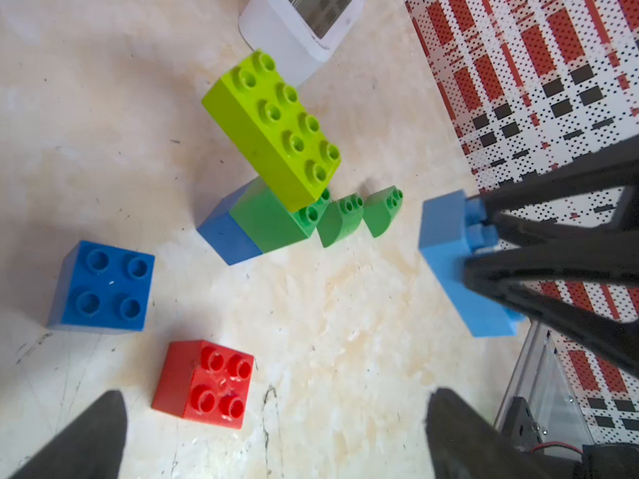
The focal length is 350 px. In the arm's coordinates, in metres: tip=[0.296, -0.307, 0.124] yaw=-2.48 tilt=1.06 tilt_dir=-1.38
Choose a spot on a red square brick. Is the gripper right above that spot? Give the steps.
Red square brick: at (205, 384)
Going straight down, the gripper lands at: (135, 397)
Gap right in the image ≈ 0.018 m
Gap up in the image ≈ 0.005 m
Image right, in the arm's axes = (cos(yaw), sin(yaw)) = (cos(-2.48), sin(-2.48)) = (-0.789, -0.614)
Image up, in the arm's axes = (-sin(yaw), cos(yaw)) = (0.614, -0.789)
Move = gap right · image right + gap up · image up = 0.018 · (-0.789, -0.614) + 0.005 · (0.614, -0.789) = (-0.011, -0.015) m
New position = tip + move = (0.296, -0.307) + (-0.011, -0.015) = (0.285, -0.322) m
Distance to move = √((-0.011)² + (-0.015)²) = 0.019 m
Lined up (within 0.02 m)? 0.019 < 0.02, so yes
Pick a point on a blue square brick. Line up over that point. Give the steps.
Blue square brick: at (101, 286)
Going straight down, the gripper lands at: (135, 397)
Gap right in the image ≈ -0.034 m
Gap up in the image ≈ 0.039 m
Image right, in the arm's axes = (cos(yaw), sin(yaw)) = (cos(-2.48), sin(-2.48)) = (-0.789, -0.614)
Image up, in the arm's axes = (-sin(yaw), cos(yaw)) = (0.614, -0.789)
Move = gap right · image right + gap up · image up = -0.034 · (-0.789, -0.614) + 0.039 · (0.614, -0.789) = (0.051, -0.010) m
New position = tip + move = (0.296, -0.307) + (0.051, -0.010) = (0.347, -0.317) m
Distance to move = √(0.051² + (-0.010)²) = 0.052 m
Lined up before moving (within 0.02 m)? 0.052 ≥ 0.02, so no
